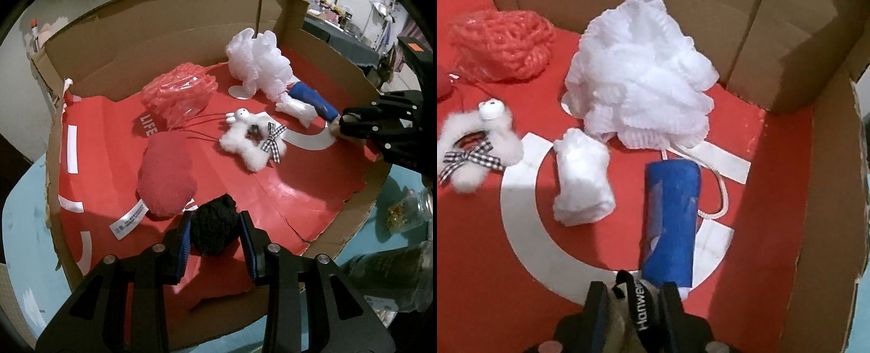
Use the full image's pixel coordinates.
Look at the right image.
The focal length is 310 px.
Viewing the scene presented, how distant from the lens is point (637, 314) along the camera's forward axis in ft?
0.330

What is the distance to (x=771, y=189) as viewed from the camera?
0.181 m

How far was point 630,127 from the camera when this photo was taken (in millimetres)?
160

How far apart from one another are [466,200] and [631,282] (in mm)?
106

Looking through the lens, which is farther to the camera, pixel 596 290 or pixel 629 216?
pixel 629 216

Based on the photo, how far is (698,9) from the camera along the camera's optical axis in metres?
0.197

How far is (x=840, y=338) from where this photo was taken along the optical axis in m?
0.075

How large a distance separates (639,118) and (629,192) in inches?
1.64

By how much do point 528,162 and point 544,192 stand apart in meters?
0.023

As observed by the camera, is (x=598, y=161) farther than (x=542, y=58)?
No

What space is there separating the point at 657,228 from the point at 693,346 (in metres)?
0.075

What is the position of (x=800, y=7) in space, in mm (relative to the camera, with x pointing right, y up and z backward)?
(97, 113, -163)

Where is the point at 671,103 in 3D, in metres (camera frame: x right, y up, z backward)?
(0.010, 0.039, -0.160)

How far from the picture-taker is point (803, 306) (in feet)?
0.354

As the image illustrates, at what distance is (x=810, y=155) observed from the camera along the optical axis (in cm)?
17.9

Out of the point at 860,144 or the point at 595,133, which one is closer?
the point at 860,144

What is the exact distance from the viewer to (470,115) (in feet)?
0.530
